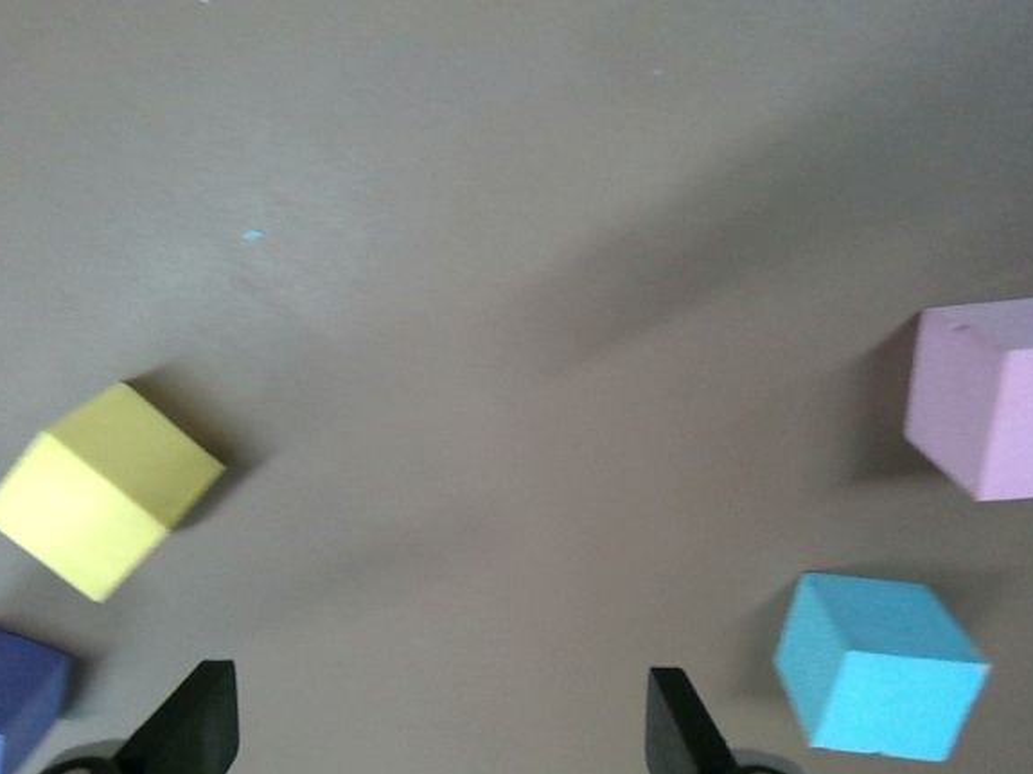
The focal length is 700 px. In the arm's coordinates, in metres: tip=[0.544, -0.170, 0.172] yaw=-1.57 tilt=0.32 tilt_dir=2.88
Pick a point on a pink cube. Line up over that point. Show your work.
Pink cube: at (981, 395)
Spot straight below the gripper: (496, 424)
Error right in the image ≈ 0.185 m
Error up in the image ≈ 0.035 m
Image right, in the arm's axes = (cos(yaw), sin(yaw)) = (cos(-1.57), sin(-1.57)) = (0.001, -1.000)
Image up, in the arm's axes = (-sin(yaw), cos(yaw)) = (1.000, 0.001)
Move = error right × image right + error up × image up = 0.185 × (0.001, -1.000) + 0.035 × (1.000, 0.001) = (0.035, -0.185) m
New position = tip + move = (0.544, -0.170) + (0.035, -0.185) = (0.579, -0.355) m
Distance to move = √(0.035² + (-0.185)²) = 0.188 m
Lined up already (within 0.02 m)? 0.188 ≥ 0.02, so no
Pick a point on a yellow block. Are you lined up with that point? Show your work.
Yellow block: at (105, 483)
Spot straight below the gripper: (496, 424)
Error right in the image ≈ -0.160 m
Error up in the image ≈ -0.006 m
Image right, in the arm's axes = (cos(yaw), sin(yaw)) = (cos(-1.57), sin(-1.57)) = (0.001, -1.000)
Image up, in the arm's axes = (-sin(yaw), cos(yaw)) = (1.000, 0.001)
Move = error right × image right + error up × image up = -0.160 × (0.001, -1.000) + (-0.006) × (1.000, 0.001) = (-0.006, 0.160) m
New position = tip + move = (0.544, -0.170) + (-0.006, 0.160) = (0.538, -0.010) m
Distance to move = √((-0.006)² + 0.160²) = 0.160 m
Lined up (within 0.02 m)? 0.160 ≥ 0.02, so no
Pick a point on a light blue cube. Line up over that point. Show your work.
Light blue cube: at (882, 674)
Spot straight below the gripper: (496, 424)
Error right in the image ≈ 0.173 m
Error up in the image ≈ -0.093 m
Image right, in the arm's axes = (cos(yaw), sin(yaw)) = (cos(-1.57), sin(-1.57)) = (0.001, -1.000)
Image up, in the arm's axes = (-sin(yaw), cos(yaw)) = (1.000, 0.001)
Move = error right × image right + error up × image up = 0.173 × (0.001, -1.000) + (-0.093) × (1.000, 0.001) = (-0.093, -0.173) m
New position = tip + move = (0.544, -0.170) + (-0.093, -0.173) = (0.451, -0.343) m
Distance to move = √((-0.093)² + (-0.173)²) = 0.196 m
Lined up already (within 0.02 m)? 0.196 ≥ 0.02, so no
